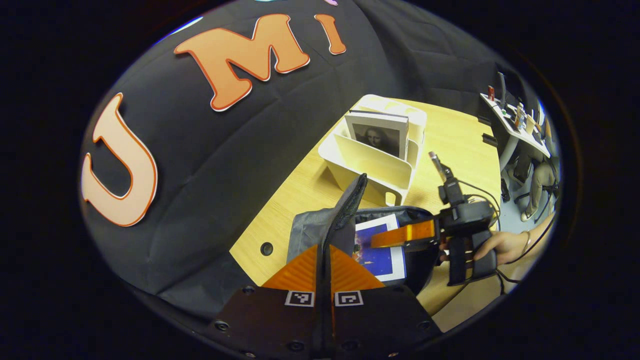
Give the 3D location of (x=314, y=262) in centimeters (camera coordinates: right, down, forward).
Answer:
(-0.4, 7.0, 10.8)

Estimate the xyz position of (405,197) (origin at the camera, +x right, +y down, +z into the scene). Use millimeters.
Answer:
(266, 52, 439)

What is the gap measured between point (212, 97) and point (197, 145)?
0.435 ft

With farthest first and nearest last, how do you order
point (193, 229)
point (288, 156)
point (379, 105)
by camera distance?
point (288, 156) → point (379, 105) → point (193, 229)

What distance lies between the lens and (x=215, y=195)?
1.275 ft

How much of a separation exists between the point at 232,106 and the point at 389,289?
45.2cm

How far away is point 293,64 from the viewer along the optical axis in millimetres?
370

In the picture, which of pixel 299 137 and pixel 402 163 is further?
pixel 299 137

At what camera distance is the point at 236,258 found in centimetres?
50.8

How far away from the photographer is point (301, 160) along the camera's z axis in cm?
67.8

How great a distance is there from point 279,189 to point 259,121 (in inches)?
12.81

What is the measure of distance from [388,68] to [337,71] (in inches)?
15.09

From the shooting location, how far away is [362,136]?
1.378 feet

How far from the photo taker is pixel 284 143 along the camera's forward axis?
0.540 meters

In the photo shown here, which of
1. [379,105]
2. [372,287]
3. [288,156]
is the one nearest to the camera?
[372,287]

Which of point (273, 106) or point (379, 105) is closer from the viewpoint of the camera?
point (273, 106)

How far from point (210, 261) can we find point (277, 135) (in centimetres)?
60.5

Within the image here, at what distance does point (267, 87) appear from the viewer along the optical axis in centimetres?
36.0

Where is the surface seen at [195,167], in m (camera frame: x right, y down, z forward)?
(-0.301, -0.041, 0.303)

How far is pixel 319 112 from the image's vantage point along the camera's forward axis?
0.609 metres

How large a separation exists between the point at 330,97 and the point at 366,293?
0.734 m

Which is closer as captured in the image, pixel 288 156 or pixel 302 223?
pixel 302 223

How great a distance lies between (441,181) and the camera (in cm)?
42.1
